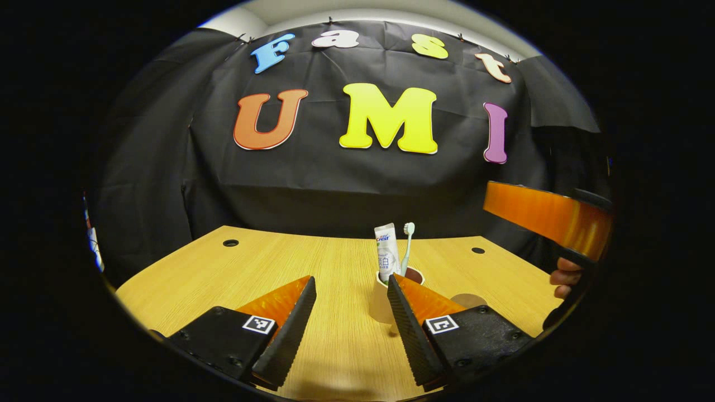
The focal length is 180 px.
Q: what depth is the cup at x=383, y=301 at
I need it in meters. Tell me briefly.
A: It's 0.213 m away.
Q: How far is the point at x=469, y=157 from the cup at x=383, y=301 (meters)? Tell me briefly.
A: It comes to 0.624 m.
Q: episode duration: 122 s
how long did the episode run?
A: 122 s
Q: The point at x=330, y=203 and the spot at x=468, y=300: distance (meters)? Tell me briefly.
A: Straight line: 0.490 m.
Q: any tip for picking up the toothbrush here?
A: grip the handle, avoid the bristles
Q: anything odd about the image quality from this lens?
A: strong fisheye distortion, black corners
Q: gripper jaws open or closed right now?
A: open
